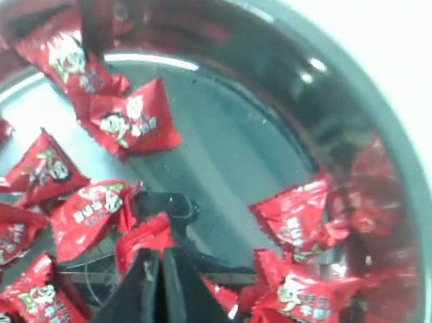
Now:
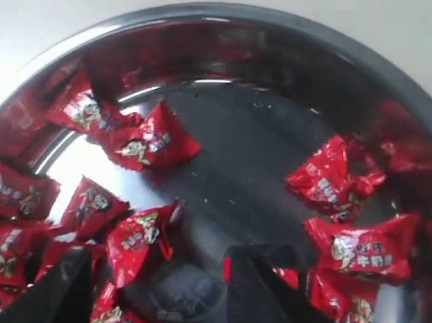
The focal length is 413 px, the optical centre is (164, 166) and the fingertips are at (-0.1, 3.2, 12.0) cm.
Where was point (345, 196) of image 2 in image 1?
[310, 245]
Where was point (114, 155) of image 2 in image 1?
[89, 124]
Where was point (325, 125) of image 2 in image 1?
[310, 161]
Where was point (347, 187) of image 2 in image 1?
[316, 237]
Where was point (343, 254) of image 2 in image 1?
[290, 298]
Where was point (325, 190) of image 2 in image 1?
[293, 231]
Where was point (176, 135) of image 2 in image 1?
[162, 123]
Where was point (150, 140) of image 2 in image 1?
[134, 121]
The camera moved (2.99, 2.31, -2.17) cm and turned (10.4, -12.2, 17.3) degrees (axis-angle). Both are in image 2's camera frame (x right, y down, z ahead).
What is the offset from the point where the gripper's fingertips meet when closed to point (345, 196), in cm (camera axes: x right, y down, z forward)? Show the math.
Match in image 1: (310, 245)
Lens distortion: small
With the camera's turn undone = (310, 245) rotated by (-10.4, 12.2, -17.3) degrees = (461, 269)
Parallax in x = 461 - 345 = 116 px
Pixels from centre = 461 - 164 = 297 px
Depth = (focal length · move right - pixels from centre · move ahead) / parallax = (413 · 2.99 - 297 · (-2.17)) / 116 = (1234.87 - (-644.49)) / 116 = 1879.36 / 116 = 16.2 cm
Right of the camera = (x - centre x) · depth / focal length = (345 - 164) · 16.2 / 413 = 7.1 cm
Down from the camera = (y - centre y) · depth / focal length = (196 - 166) · 16.2 / 413 = 1.2 cm
Offset = (right, down, depth) - fingertips = (7.1, 1.2, 16.2) - (-0.1, 3.2, 12.0) = (7.2, -2.0, 4.2) cm
Between the fingers? no
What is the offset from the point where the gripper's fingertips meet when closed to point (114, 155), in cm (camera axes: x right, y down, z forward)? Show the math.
Match in image 1: (89, 124)
Lens distortion: small
With the camera's turn undone = (89, 124) rotated by (-10.4, 12.2, -17.3) degrees = (179, 209)
Parallax in x = 179 - 114 = 65 px
Pixels from centre = 179 - 164 = 15 px
Depth = (focal length · move right - pixels from centre · move ahead) / parallax = (413 · 2.99 - 15 · (-2.17)) / 65 = (1234.87 - (-32.55)) / 65 = 1267.42 / 65 = 19.5 cm
Right of the camera = (x - centre x) · depth / focal length = (114 - 164) · 19.5 / 413 = -2.4 cm
Down from the camera = (y - centre y) · depth / focal length = (155 - 166) · 19.5 / 413 = -0.5 cm
Offset = (right, down, depth) - fingertips = (-2.4, -0.5, 19.5) - (-0.1, 3.2, 12.0) = (-2.3, -3.7, 7.5) cm
Between the fingers? no
